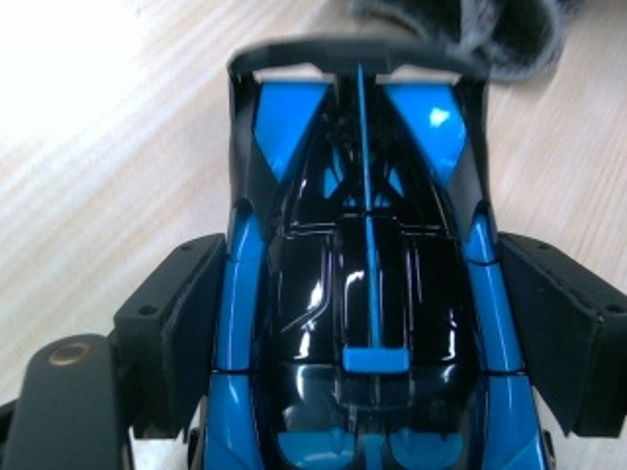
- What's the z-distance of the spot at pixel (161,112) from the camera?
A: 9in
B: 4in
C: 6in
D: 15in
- C
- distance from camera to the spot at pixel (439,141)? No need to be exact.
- 4in
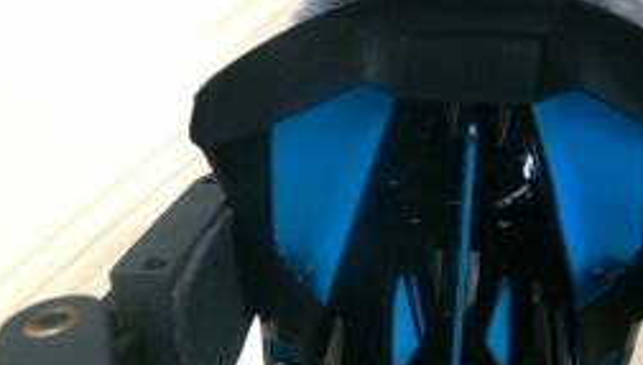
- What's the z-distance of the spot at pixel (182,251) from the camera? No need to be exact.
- 3in
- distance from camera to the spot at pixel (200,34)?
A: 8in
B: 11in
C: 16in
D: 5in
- B
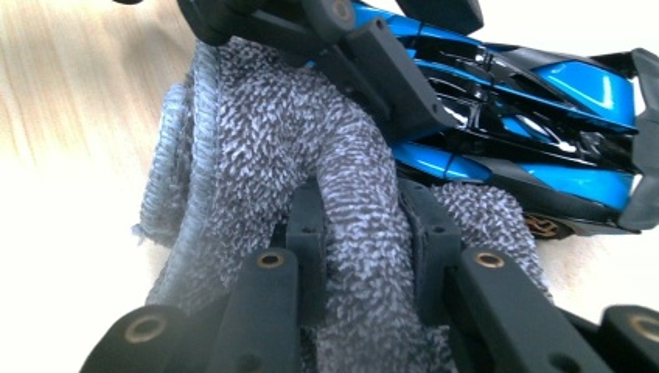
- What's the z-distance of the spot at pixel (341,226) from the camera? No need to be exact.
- 3in
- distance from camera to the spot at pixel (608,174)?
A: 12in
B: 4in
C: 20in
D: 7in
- B
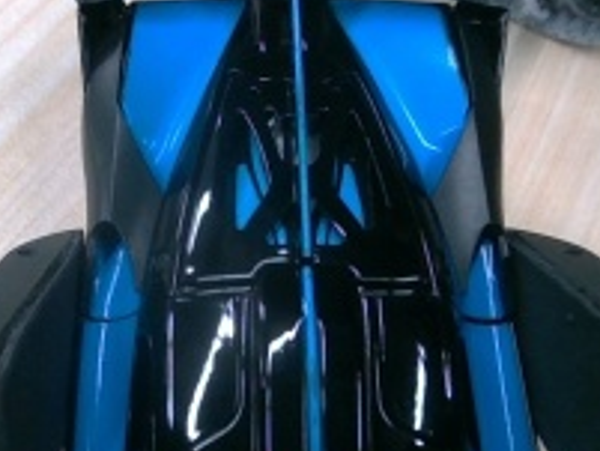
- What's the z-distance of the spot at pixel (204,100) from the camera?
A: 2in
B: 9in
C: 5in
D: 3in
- D
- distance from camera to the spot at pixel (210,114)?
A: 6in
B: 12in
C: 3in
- C
